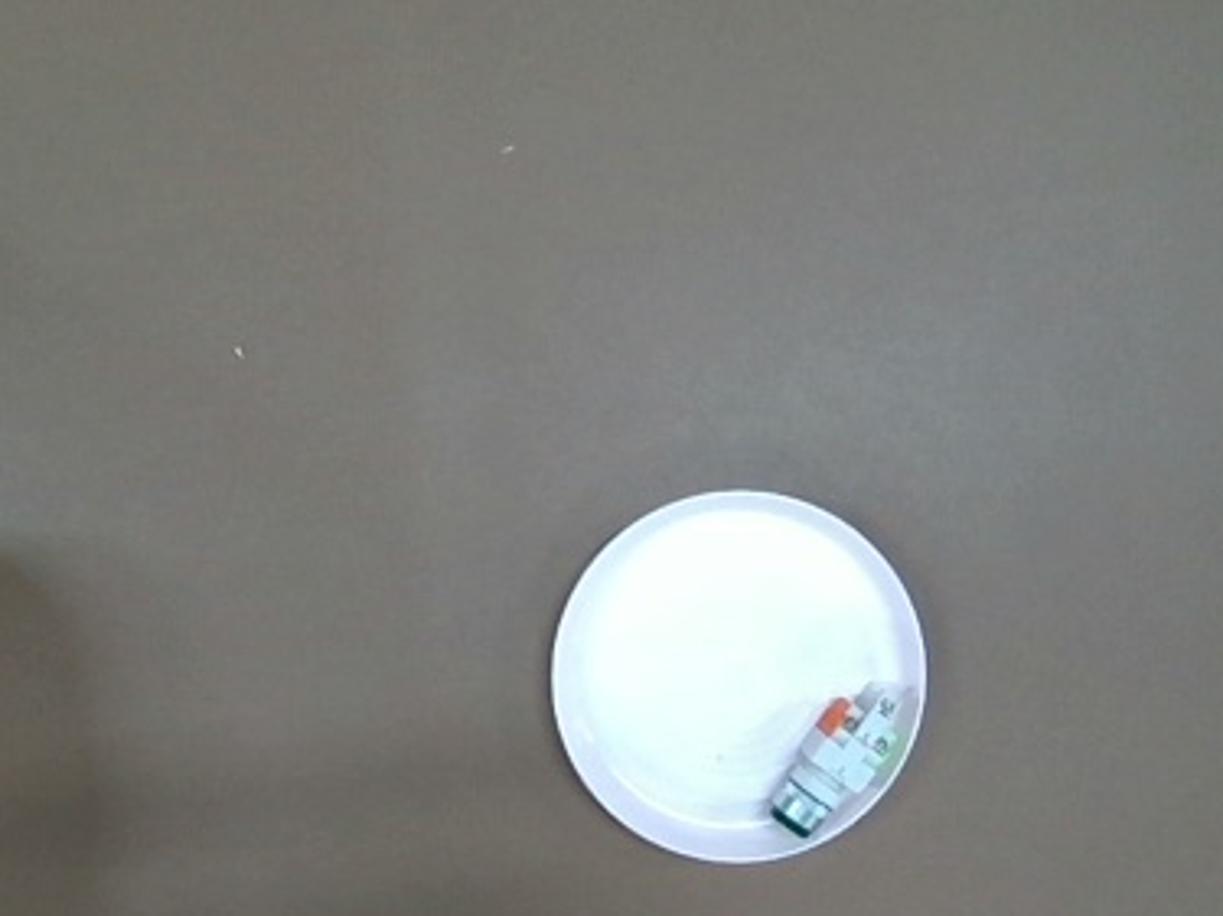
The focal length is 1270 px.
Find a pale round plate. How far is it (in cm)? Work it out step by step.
Position in the image: (741, 611)
Edges: (552, 678), (924, 678)
Apparent span = 924 - 552 = 372 px
Physical span ≈ 18.5 cm
Distance from the camera = focal length · physical span / apparent span = 1270 · 18.5 / 372 = 63.2 cm
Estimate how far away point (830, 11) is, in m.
0.614
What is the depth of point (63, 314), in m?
0.631
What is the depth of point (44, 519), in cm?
64.0
